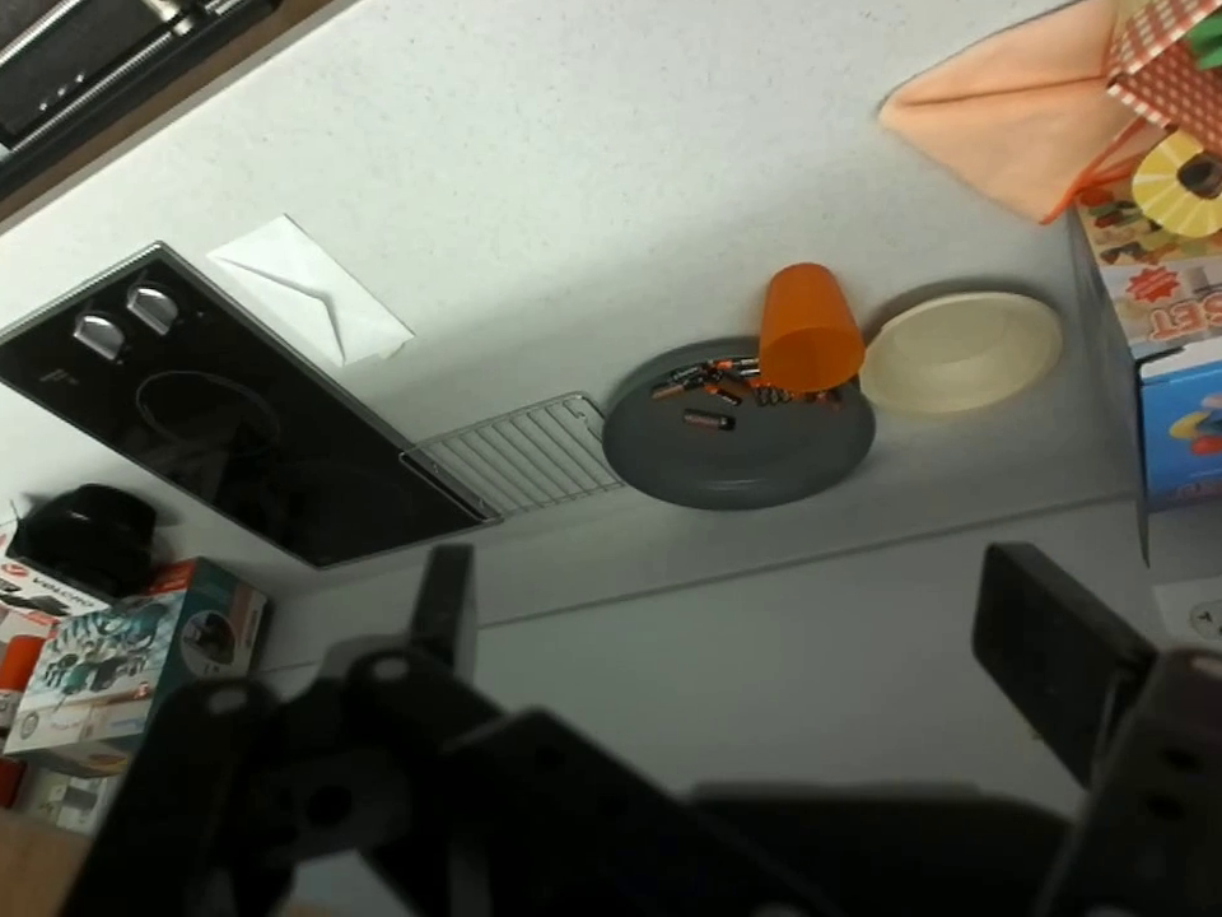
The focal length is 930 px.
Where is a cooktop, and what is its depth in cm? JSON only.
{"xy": [141, 358], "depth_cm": 89.2}
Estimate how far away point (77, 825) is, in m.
1.348
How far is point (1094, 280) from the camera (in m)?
0.644
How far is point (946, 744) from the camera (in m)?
0.753
